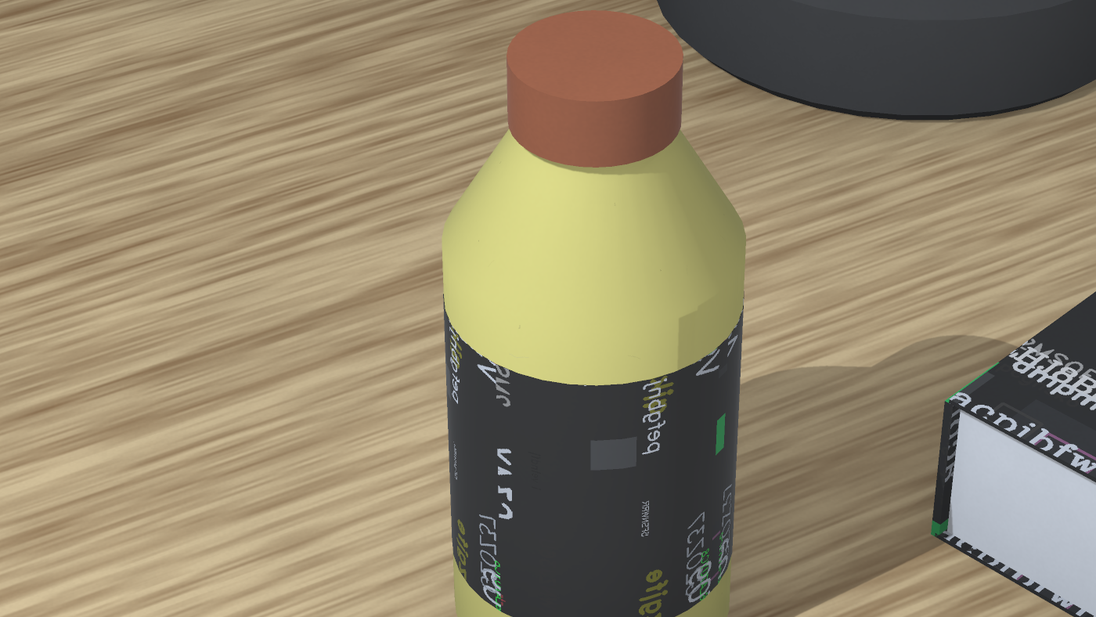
How far into the scene is the bottle at (x=593, y=340), counting from the camera in m? Just the number.

0.456

How far into the scene is the point at (x=535, y=553), counting from the camera in m? Just the number.

0.488

How far into the scene is the point at (x=706, y=503), counting from the camera in m? Just the number.

0.490

How far into the scene is the point at (x=972, y=135), counting from the camera in m? Just the number.

0.662

How far into the scene is the point at (x=581, y=410), counting from the camera in m? Just the number.

0.465

